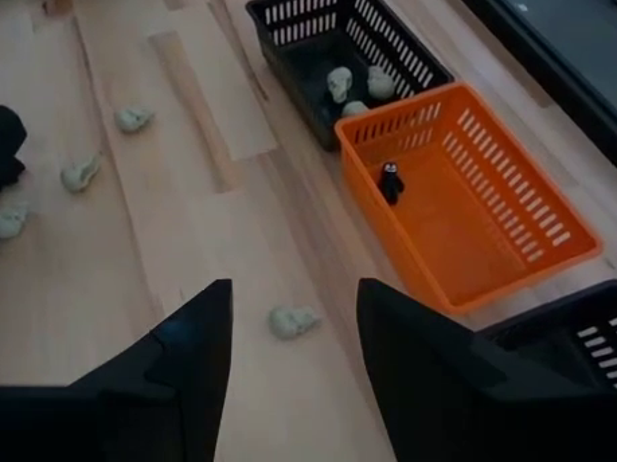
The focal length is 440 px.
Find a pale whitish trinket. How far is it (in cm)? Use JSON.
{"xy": [293, 321], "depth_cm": 29.2}
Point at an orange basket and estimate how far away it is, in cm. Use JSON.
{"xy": [481, 231], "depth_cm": 33.1}
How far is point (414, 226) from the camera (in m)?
0.34
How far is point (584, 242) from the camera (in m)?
0.27
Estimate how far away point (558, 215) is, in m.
0.29
